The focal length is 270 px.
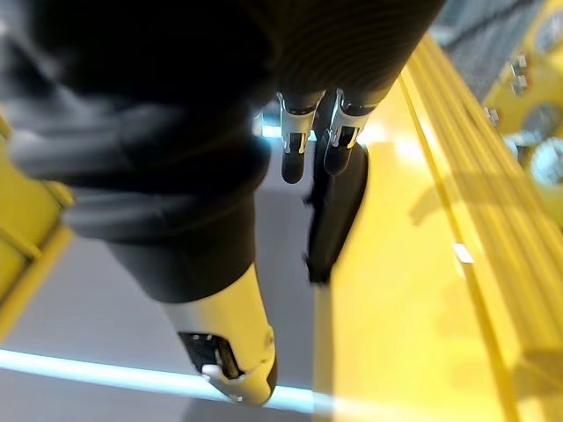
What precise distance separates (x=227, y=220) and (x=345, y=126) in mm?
103

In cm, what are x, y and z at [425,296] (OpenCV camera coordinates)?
(11.6, 5.7, 20.5)

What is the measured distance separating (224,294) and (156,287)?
1.9 centimetres

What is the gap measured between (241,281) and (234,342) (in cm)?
2.4

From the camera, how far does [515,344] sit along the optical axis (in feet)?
0.45

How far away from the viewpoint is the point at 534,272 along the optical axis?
157mm

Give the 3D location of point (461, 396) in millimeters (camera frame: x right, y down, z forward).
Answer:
(109, 102, 154)

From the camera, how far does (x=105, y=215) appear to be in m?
0.06

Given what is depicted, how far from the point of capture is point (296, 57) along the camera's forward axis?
64 mm

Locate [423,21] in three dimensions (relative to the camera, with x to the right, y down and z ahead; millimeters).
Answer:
(36, -49, 64)

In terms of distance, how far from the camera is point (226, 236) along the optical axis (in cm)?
6.8

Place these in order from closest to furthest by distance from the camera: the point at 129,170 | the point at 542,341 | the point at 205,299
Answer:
the point at 129,170 < the point at 205,299 < the point at 542,341

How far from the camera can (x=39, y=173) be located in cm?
5.5

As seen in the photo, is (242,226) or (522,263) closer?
(242,226)

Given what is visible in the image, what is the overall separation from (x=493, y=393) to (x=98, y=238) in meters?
0.19

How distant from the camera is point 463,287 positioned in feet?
0.56

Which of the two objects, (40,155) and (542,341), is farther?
(542,341)

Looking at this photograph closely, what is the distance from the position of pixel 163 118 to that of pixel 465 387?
0.667 ft

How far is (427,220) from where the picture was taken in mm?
216

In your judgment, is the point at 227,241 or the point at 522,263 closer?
the point at 227,241

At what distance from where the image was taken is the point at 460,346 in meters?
0.16

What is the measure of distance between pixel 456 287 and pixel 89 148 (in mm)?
209

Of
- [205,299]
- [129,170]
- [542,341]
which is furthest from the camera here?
[542,341]
